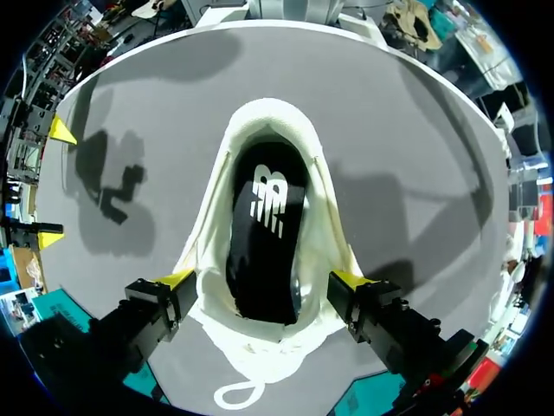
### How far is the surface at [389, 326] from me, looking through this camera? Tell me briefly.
The distance between the lens and the surface at [389, 326] is 0.047 m.

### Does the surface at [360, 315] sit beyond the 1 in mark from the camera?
yes

